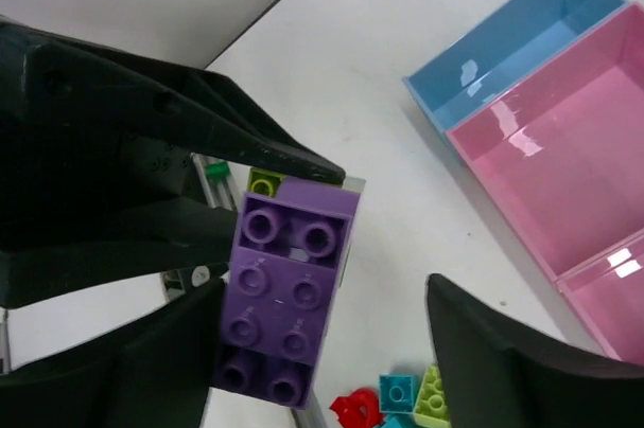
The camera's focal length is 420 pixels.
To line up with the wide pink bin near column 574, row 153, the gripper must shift right.
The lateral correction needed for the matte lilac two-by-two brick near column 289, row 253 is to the left.
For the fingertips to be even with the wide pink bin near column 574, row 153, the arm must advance 207 mm.
